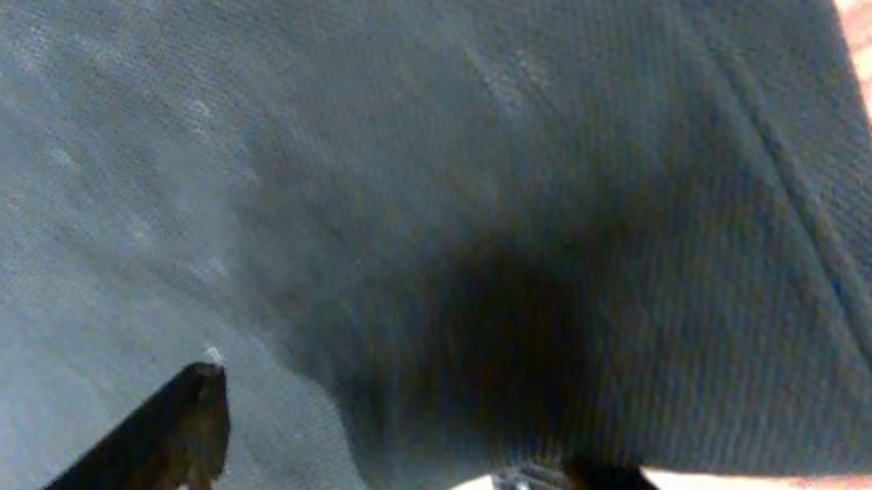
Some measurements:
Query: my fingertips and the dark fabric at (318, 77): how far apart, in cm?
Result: around 4.6 cm
